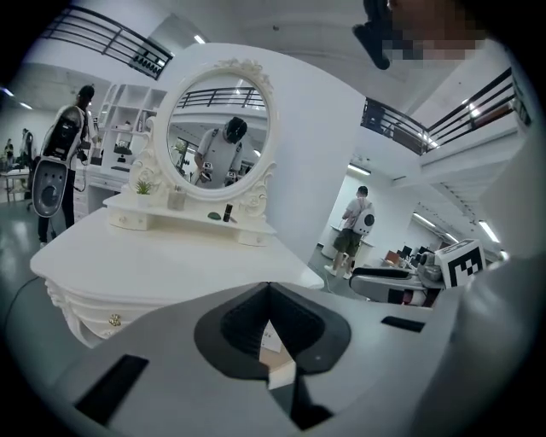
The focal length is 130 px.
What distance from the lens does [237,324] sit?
0.201 ft

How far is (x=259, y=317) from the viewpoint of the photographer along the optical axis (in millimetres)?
83

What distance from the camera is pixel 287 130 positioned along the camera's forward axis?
801 mm

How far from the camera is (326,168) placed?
0.81 meters

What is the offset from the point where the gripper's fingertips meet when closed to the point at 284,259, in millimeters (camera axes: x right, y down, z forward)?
(55, 136, 470)

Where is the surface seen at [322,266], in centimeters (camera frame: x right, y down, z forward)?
(107.5, 100.3, 246.7)

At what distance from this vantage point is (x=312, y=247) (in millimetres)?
899

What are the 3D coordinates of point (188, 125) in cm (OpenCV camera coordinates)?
(-36.3, -41.0, 43.4)

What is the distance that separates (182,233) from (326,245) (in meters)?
3.12

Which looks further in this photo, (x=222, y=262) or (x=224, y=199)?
(x=224, y=199)

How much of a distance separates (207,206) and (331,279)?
2.38 m

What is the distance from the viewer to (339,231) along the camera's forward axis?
111.14 inches

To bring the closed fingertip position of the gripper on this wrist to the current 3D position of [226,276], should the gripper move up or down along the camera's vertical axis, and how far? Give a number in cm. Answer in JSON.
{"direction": "down", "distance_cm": 12.0}

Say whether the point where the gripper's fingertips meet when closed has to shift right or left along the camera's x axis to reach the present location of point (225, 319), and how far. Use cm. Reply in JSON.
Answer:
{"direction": "left", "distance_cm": 3.1}

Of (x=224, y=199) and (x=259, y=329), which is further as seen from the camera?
(x=224, y=199)

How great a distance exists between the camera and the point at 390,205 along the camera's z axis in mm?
2771

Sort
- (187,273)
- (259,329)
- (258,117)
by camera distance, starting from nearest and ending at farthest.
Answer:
(259,329) < (187,273) < (258,117)

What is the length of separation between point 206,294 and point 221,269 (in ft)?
0.36

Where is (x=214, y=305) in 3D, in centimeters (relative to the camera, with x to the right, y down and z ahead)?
(-3.2, 5.0, 6.2)

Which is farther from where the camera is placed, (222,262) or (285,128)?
(285,128)

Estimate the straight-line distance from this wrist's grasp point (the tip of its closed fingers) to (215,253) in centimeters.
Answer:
40.4

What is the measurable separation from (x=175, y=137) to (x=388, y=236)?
4445mm

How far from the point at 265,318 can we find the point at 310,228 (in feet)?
2.75

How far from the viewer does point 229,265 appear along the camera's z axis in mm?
404

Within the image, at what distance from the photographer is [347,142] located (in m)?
0.77

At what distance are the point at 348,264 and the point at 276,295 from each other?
10.016ft

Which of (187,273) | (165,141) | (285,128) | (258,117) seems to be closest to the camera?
(187,273)
